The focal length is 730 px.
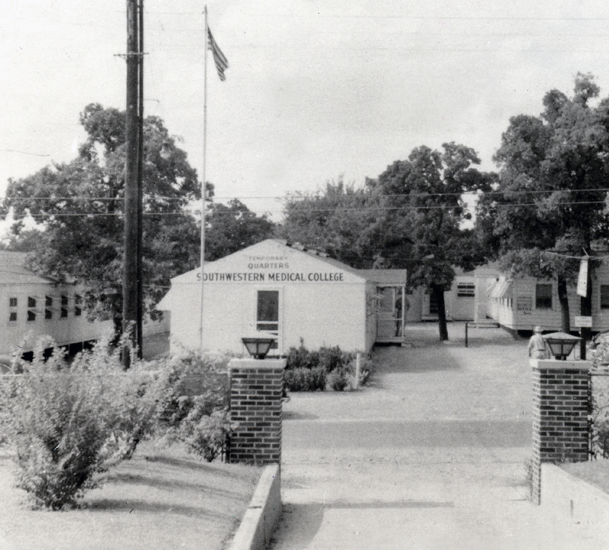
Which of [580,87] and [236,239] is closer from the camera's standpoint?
[580,87]

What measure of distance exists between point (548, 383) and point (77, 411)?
5475mm

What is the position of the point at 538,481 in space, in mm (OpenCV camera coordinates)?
(2806, 2481, 8766)

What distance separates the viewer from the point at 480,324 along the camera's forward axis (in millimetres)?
44812

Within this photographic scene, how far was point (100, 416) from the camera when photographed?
21.4 ft

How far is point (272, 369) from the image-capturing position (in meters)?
8.72

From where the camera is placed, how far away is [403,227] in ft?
115

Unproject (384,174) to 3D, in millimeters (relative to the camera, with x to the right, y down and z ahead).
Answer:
(3768, -4713, 34438)

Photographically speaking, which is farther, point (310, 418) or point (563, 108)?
point (563, 108)

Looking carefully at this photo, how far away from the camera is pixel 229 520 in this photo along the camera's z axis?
6266mm

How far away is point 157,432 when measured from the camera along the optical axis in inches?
322

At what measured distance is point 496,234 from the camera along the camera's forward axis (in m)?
32.2

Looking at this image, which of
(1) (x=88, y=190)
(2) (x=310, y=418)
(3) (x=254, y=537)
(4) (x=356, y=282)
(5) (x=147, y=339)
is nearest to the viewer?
(3) (x=254, y=537)

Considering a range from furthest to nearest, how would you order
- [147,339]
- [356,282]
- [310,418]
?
[147,339] > [356,282] > [310,418]

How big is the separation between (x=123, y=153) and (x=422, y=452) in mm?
22563

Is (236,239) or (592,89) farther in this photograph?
(236,239)

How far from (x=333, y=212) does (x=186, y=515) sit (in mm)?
48957

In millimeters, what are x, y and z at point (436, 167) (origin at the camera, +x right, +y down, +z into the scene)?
(6112, -4969, 33719)

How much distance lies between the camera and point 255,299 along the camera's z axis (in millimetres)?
26078

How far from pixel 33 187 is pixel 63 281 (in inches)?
161

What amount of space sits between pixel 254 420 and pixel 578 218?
24.8m

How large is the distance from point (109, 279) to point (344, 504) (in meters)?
23.2

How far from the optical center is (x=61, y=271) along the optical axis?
30.8 metres
